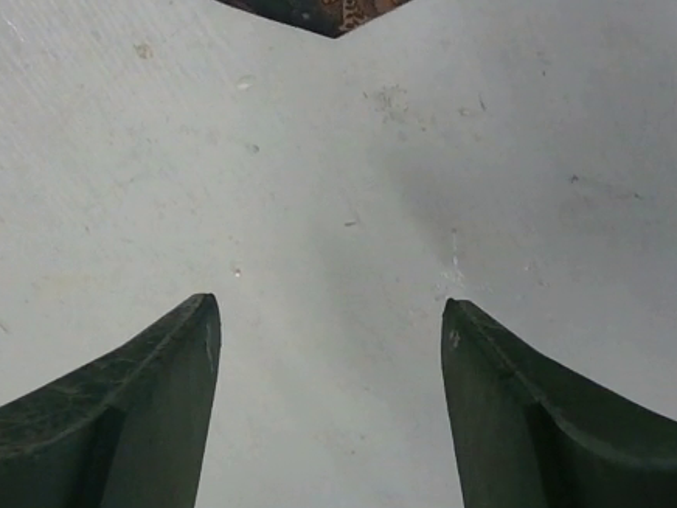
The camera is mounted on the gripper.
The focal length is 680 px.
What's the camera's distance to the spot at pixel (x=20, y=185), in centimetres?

23.9 cm

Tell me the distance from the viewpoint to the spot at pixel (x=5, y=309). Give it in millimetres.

278 mm

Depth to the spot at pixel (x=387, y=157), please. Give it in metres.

0.200 m

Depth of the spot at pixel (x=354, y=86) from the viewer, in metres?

0.190 m

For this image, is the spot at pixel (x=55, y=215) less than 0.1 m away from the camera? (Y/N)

N

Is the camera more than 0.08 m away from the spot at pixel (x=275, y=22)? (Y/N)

Y

